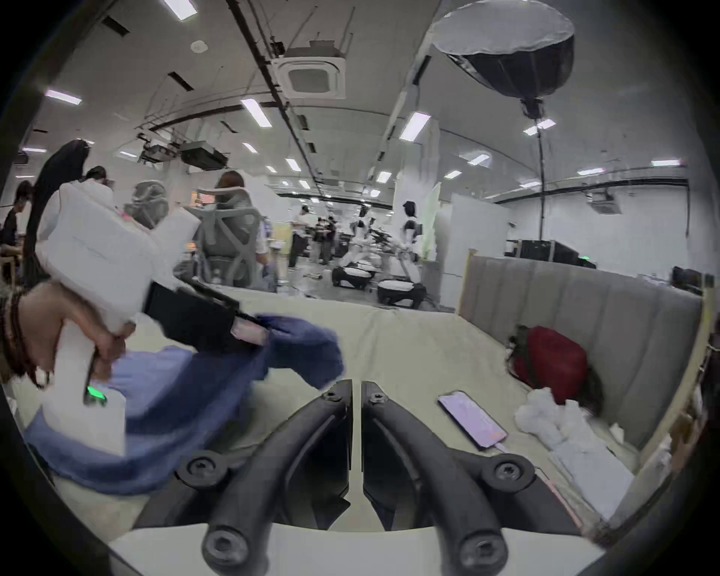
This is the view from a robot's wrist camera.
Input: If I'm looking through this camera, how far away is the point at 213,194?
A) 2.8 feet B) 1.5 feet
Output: A
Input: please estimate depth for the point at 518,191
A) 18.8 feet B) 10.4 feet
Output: A
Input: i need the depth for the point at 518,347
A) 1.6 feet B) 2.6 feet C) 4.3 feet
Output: A
